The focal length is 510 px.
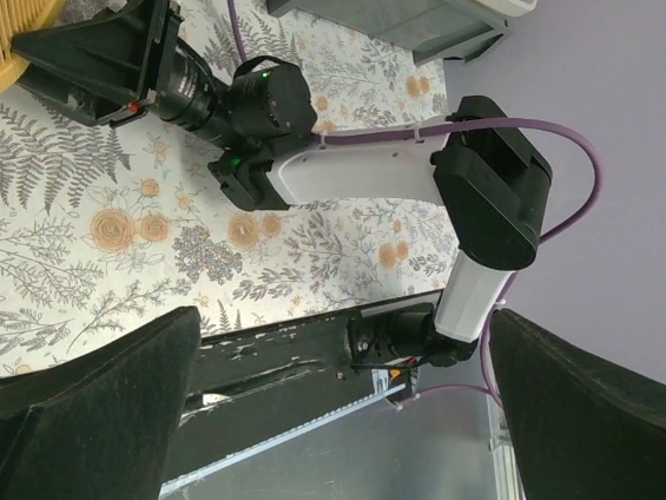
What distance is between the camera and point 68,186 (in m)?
0.450

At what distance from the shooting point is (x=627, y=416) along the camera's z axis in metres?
0.073

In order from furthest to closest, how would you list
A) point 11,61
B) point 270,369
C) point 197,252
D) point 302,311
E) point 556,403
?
point 302,311 → point 270,369 → point 197,252 → point 11,61 → point 556,403

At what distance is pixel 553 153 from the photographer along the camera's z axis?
87.1cm

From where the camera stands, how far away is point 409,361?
2.436 ft

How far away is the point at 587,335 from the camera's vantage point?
857mm

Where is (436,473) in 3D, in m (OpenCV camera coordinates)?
(0.165, 0.355, 0.797)

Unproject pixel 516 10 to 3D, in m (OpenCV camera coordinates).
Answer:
(0.266, -0.346, 0.715)

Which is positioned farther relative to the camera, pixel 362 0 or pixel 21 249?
pixel 362 0

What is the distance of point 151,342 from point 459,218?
329 mm

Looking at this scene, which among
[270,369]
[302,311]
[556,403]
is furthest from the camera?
[302,311]

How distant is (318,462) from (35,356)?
1.151ft

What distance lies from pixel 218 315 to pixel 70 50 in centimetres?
28.9

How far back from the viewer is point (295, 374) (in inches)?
24.05

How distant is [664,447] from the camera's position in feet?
0.212

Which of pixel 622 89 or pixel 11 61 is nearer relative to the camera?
pixel 11 61

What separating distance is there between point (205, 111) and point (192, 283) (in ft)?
0.588

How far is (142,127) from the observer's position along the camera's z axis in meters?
0.504

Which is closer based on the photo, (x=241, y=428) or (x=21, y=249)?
(x=21, y=249)

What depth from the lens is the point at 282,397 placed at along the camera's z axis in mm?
593

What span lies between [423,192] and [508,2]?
430 millimetres

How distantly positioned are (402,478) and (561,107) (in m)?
0.660

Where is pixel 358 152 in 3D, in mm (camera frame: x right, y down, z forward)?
(23, -85, 441)
